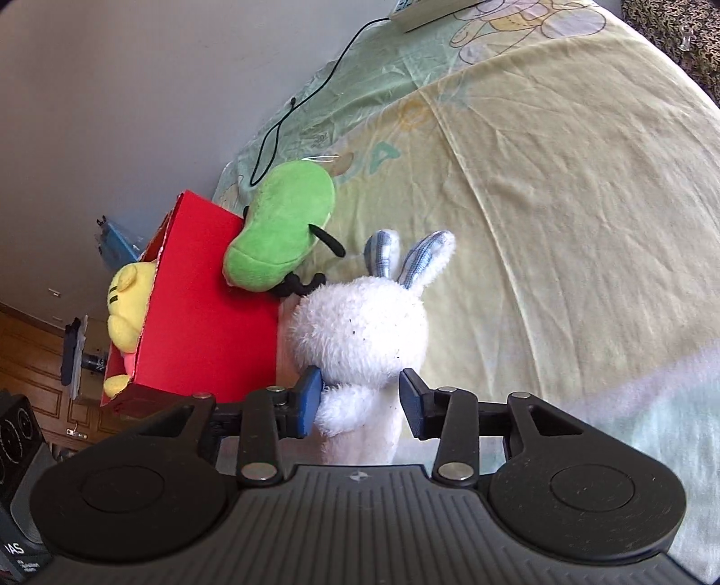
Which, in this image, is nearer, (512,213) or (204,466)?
(204,466)

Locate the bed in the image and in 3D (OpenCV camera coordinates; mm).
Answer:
[563,189], at (115, -58, 158)

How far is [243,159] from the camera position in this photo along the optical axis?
0.631 m

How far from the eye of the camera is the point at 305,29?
0.452 m

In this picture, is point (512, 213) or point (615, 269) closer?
point (615, 269)

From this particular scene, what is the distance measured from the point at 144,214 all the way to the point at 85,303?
3.473 feet

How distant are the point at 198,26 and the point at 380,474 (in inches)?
27.24

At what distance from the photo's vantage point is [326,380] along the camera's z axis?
0.134 m

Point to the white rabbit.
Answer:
(360, 332)

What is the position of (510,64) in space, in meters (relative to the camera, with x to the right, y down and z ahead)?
(0.126, -0.189, 0.212)

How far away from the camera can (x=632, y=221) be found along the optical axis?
0.409ft

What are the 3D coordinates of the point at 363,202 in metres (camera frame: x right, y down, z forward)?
(0.002, -0.077, 0.284)

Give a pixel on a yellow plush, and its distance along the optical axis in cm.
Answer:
(128, 306), 29.2 cm

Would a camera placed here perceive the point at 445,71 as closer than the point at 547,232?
No

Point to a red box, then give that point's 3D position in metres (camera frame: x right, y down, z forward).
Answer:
[211, 315], at (-0.125, 0.020, 0.261)

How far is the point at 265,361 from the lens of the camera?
11.38 inches

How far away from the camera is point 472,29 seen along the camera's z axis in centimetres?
26.3

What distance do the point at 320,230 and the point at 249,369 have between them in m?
0.133

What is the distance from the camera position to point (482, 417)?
87 millimetres

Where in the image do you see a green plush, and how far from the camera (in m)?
[278, 233], 0.256 m

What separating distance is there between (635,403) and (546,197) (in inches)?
4.76

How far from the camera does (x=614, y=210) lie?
13.3 centimetres
